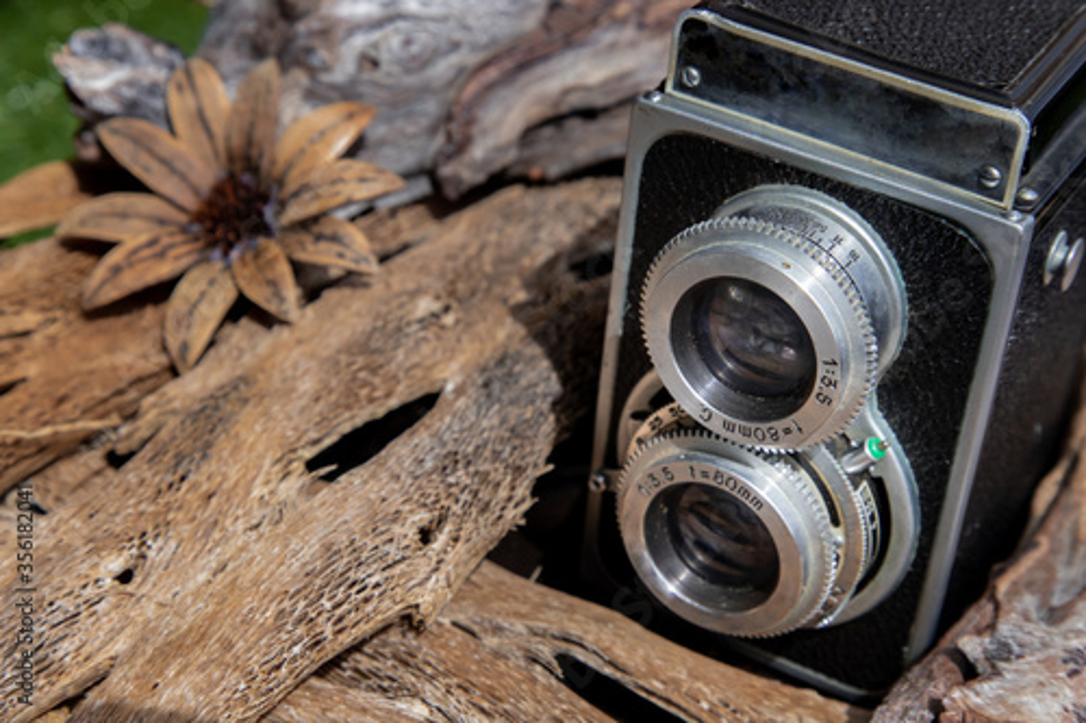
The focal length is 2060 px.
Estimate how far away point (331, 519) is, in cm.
39.6
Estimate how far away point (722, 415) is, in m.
0.37
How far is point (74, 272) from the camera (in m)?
0.45
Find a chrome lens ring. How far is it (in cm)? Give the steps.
Location: (793, 289)
Endpoints: (667, 246), (852, 417)
Apparent size = sqrt((852 - 667)**2 + (417 - 246)**2) = 252 px
True size ~ 4.3 cm
Depth = focal length * true size / apparent size = 2060 * 4.3 / 252 = 35.2 cm
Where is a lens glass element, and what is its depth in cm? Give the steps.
Location: (713, 543)
Endpoints: (657, 496), (772, 591)
Apparent size = sqrt((772 - 657)**2 + (591 - 496)**2) = 149 px
True size ~ 2.9 cm
Depth = focal length * true size / apparent size = 2060 * 2.9 / 149 = 40.1 cm
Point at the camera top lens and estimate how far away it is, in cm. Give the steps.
Location: (774, 318)
Endpoints: (683, 404), (869, 226)
Apparent size = sqrt((869 - 683)**2 + (404 - 226)**2) = 257 px
True size ~ 4.5 cm
Depth = focal length * true size / apparent size = 2060 * 4.5 / 257 = 36.1 cm
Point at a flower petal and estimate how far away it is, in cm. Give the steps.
Location: (120, 218)
Endpoints: (57, 229), (183, 211)
Apparent size = sqrt((183 - 57)**2 + (229 - 211)**2) = 127 px
True size ~ 2.8 cm
Depth = focal length * true size / apparent size = 2060 * 2.8 / 127 = 45.4 cm
